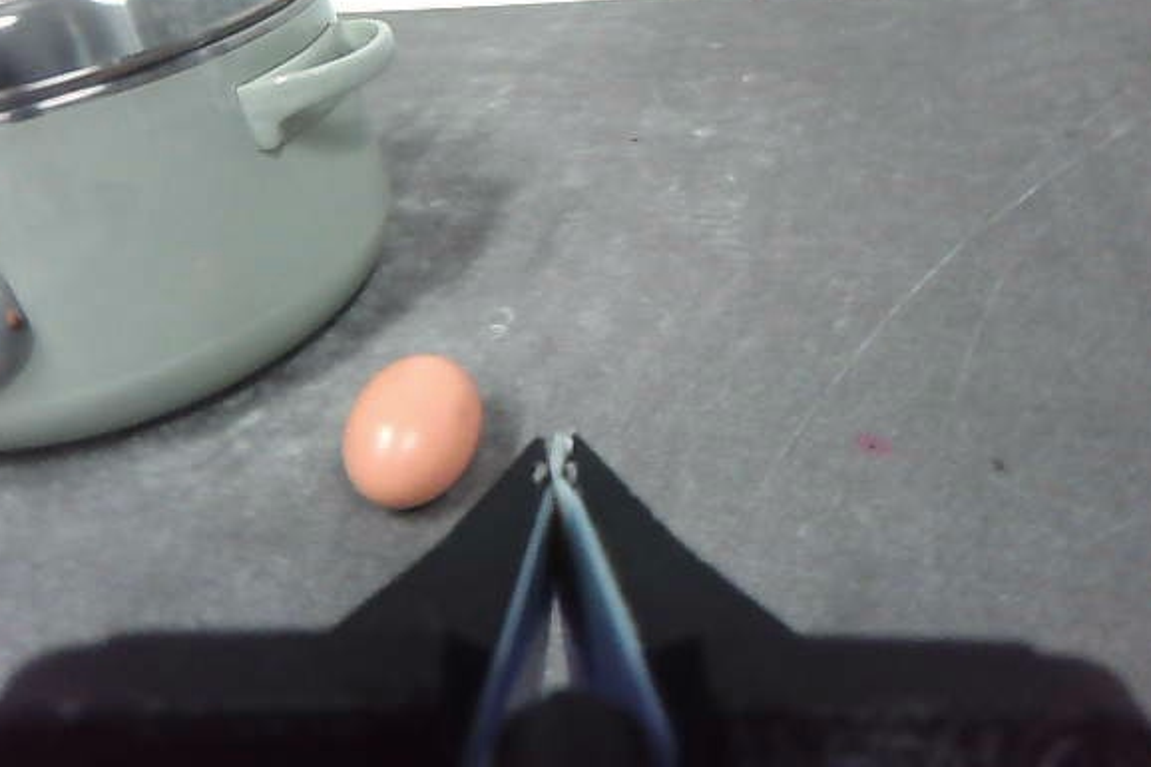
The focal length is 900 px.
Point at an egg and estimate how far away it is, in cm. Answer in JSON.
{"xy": [413, 431], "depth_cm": 28.4}
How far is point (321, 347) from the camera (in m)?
0.386
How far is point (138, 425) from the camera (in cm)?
35.7
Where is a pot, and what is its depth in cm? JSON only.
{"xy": [126, 230], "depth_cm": 29.8}
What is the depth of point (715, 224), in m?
0.430
